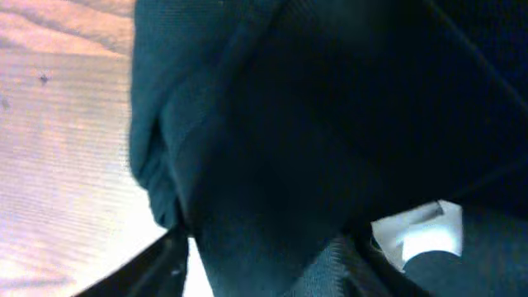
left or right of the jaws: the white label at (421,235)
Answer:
right
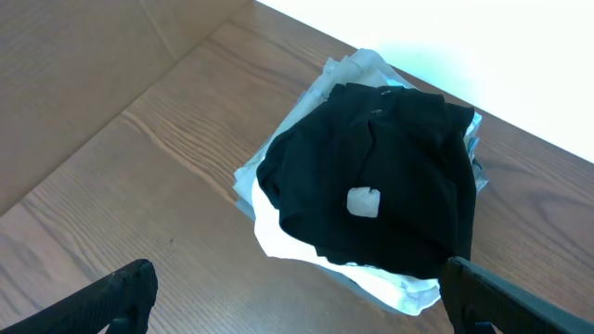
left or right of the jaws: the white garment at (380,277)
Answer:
right
